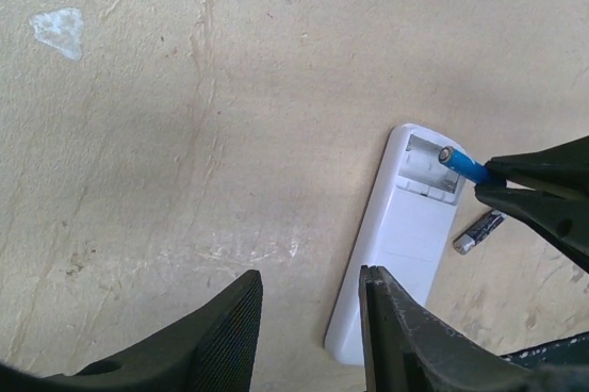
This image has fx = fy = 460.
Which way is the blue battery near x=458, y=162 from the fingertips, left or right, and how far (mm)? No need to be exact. Right: 67 mm.
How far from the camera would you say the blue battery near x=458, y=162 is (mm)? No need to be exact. 231 mm.
